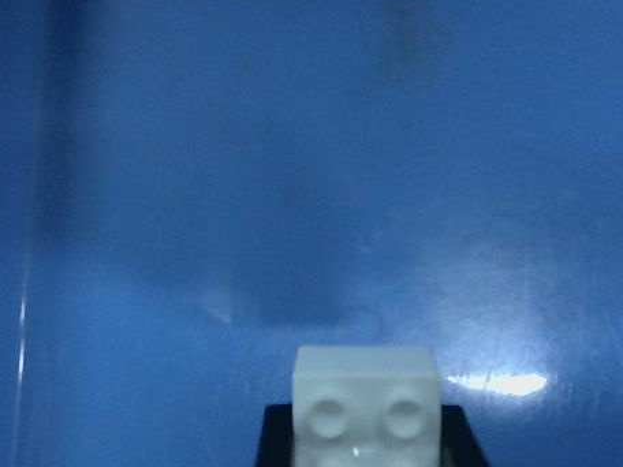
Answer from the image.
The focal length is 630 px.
> Any idea how far the point at 611,452 is from the point at 200,47 (centimeters)?
19.3 centimeters
> Under 10 centimeters from the camera, the point at 622,343? (yes/no)
No
> how far away is the point at 554,254 from the camera in this shot
Report lengths in centimeters.
20.8 centimeters
> How far from the camera would you say the point at 451,103 is (centimeters)?
20.1 centimeters
> Estimate the camera's range to the point at 187,33. Report lengths in centimeters.
19.7 centimeters
> Where along the depth axis is the point at 200,47, counting from the camera (centimeters)?
19.8 centimeters
> What's the distance from my viewpoint to the point at 611,452 (centimeters)?
21.8 centimeters
